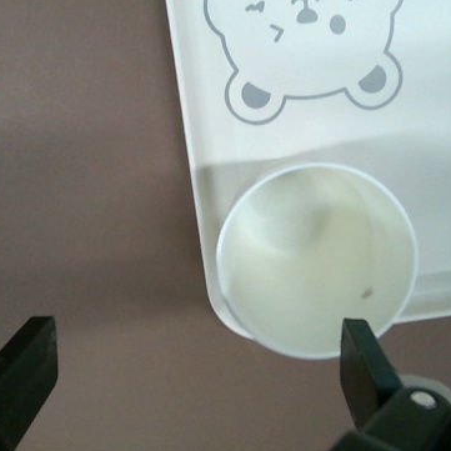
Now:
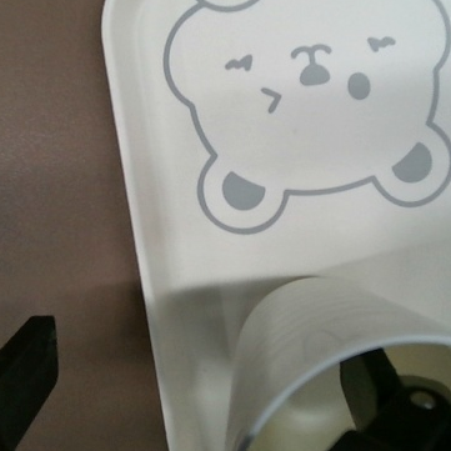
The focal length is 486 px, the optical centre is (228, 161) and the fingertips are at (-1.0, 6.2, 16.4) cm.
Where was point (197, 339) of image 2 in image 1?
[223, 196]
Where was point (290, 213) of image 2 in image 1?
[287, 111]
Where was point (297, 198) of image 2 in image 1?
[292, 101]
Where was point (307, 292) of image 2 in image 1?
[296, 165]
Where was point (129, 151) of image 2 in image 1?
[181, 66]
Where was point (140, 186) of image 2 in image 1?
[188, 91]
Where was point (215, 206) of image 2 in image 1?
[236, 105]
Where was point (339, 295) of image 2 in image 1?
[316, 164]
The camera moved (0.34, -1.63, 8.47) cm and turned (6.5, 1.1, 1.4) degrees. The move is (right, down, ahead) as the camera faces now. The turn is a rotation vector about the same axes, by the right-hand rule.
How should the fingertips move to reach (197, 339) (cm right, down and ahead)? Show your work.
In image 1: (223, 196)
Lens distortion: small
With the camera's turn undone = (223, 196) rotated by (-6.5, -1.1, -1.4) degrees = (215, 252)
Shift in y = 252 - 339 = -87 px
Pixels from centre = 252 - 161 = 91 px
Depth = (focal length · move down - pixels from centre · move ahead) / shift = (486 · (-1.63) - 91 · 8.47) / (-87) = (-792.18 - 770.77) / (-87) = -1562.95 / (-87) = 18.0 cm
Right of the camera = (x - centre x) · depth / focal length = (197 - 228) · 18.0 / 486 = -1.1 cm
Down from the camera = (y - centre y) · depth / focal length = (339 - 161) · 18.0 / 486 = 6.6 cm
From the fingertips = (right, down, depth) - fingertips = (-1.1, 6.6, 18.0) - (-1.0, 6.2, 16.4) = (-0.1, 0.4, 1.6) cm
Between the fingers? maybe
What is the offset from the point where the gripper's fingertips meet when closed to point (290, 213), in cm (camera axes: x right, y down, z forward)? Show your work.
In image 1: (287, 111)
Lens distortion: small
With the camera's turn undone = (287, 111) rotated by (-6.5, -1.1, -1.4) degrees = (277, 165)
Shift in y = 165 - 213 = -48 px
Pixels from centre = 165 - 161 = 4 px
Depth = (focal length · move down - pixels from centre · move ahead) / shift = (486 · (-1.63) - 4 · 8.47) / (-48) = (-792.18 - 33.88) / (-48) = -826.06 / (-48) = 17.2 cm
Right of the camera = (x - centre x) · depth / focal length = (290 - 228) · 17.2 / 486 = 2.2 cm
Down from the camera = (y - centre y) · depth / focal length = (213 - 161) · 17.2 / 486 = 1.8 cm
From the fingertips = (right, down, depth) - fingertips = (2.2, 1.8, 17.2) - (-1.0, 6.2, 16.4) = (3.2, -4.4, 0.8) cm
Between the fingers? no
